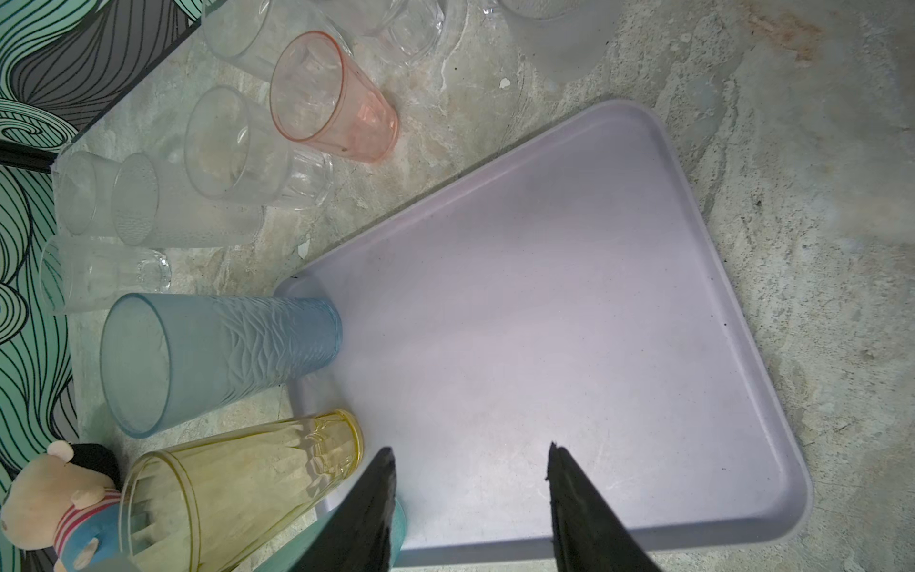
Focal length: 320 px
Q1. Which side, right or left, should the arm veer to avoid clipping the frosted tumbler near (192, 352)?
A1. right

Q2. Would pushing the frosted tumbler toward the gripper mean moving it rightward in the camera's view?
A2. yes

